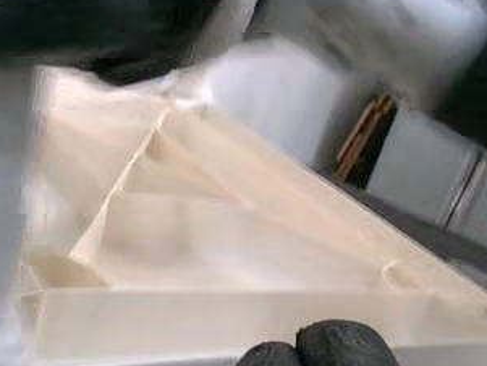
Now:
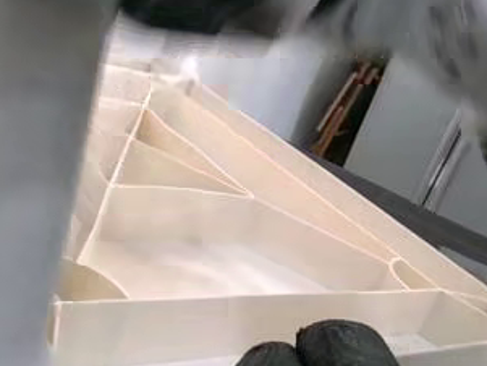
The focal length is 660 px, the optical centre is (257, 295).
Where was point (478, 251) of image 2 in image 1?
[485, 264]
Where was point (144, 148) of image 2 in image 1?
[150, 163]
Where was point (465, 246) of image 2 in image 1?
[472, 259]
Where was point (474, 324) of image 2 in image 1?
[467, 325]
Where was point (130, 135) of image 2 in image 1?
[137, 151]
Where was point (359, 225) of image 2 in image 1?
[358, 234]
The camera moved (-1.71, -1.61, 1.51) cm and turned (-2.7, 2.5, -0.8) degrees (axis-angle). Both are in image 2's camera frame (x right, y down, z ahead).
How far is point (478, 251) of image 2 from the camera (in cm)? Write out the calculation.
Match in image 1: (485, 264)
Lens distortion: small
With the camera's turn undone = (485, 264) rotated by (2.7, -2.5, 0.8) degrees = (455, 236)
Parallax in x = 455 - 478 = -23 px
Pixels from centre = 455 - 257 = 198 px
Depth = (focal length × move right - pixels from centre × move ahead) / parallax = (660 × (-1.71) - 198 × 1.51) / (-23) = (-1128.6 - 298.98) / (-23) = -1427.58 / (-23) = 62.1 cm
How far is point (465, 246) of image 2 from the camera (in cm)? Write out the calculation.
Match in image 1: (472, 259)
Lens distortion: small
With the camera's turn undone = (472, 259) rotated by (2.7, -2.5, 0.8) degrees = (442, 231)
Parallax in x = 442 - 465 = -23 px
Pixels from centre = 442 - 257 = 185 px
Depth = (focal length × move right - pixels from centre × move ahead) / parallax = (660 × (-1.71) - 185 × 1.51) / (-23) = (-1128.6 - 279.35) / (-23) = -1407.95 / (-23) = 61.2 cm
